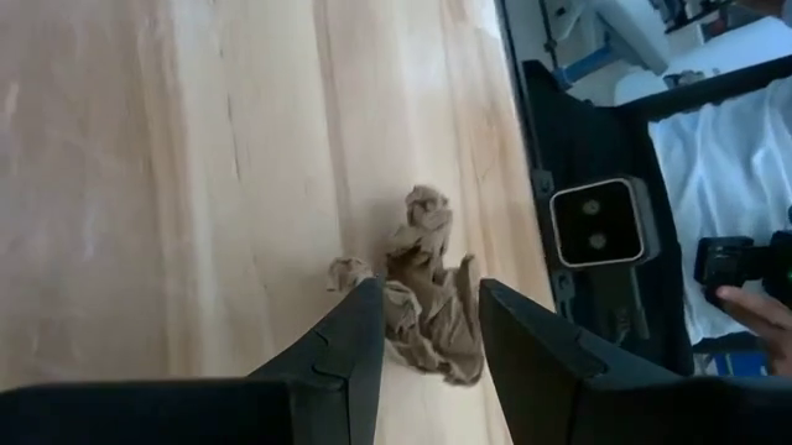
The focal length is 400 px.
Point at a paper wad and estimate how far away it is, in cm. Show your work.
Pixel: (425, 324)
Opposite edges: (426, 186), (435, 373)
Size in pixels = sqrt((435 - 426)^2 + (373 - 186)^2) = 187 px
Actual size: about 6.7 cm
Depth = focal length * actual size / size in pixels = 400 * 6.7 / 187 = 14.3 cm
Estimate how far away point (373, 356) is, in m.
0.084
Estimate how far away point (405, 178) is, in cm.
16.9
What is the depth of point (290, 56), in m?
0.140
